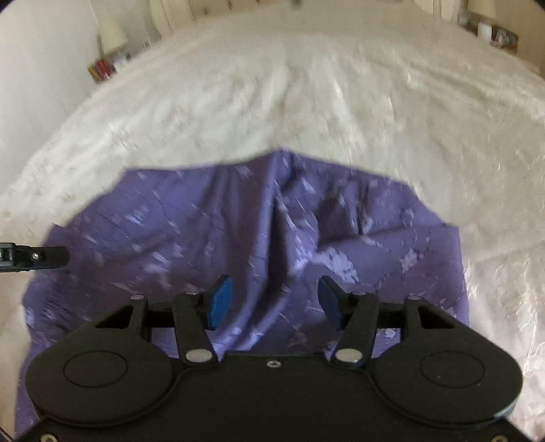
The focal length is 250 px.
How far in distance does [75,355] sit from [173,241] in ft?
0.627

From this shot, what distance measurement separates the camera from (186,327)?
70 mm

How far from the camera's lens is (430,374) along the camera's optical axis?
43mm

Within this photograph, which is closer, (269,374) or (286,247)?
(269,374)

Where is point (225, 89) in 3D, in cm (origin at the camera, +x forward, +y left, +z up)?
(44.8, 9.4, 26.2)

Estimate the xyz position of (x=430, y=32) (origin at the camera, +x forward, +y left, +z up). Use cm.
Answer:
(55.6, -54.5, 65.8)

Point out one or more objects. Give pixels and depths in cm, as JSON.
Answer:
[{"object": "big bed", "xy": [273, 101], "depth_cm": 38.3}, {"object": "lamp", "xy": [114, 32], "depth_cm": 109.8}]

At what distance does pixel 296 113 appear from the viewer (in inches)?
13.57

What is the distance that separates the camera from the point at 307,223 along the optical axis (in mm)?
206

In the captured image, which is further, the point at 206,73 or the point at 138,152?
the point at 206,73

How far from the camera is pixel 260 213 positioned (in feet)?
0.733

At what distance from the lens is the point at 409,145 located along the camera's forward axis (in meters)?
0.264

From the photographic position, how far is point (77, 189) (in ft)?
1.114

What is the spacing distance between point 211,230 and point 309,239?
90mm

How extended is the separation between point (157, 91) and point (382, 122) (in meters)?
0.530

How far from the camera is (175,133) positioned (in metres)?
0.379

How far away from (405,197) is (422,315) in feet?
0.524

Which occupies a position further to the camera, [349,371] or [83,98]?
[83,98]
